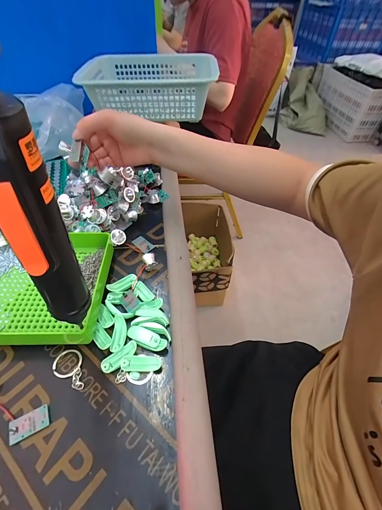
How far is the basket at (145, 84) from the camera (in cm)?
49.3
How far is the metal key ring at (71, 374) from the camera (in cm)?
25.8
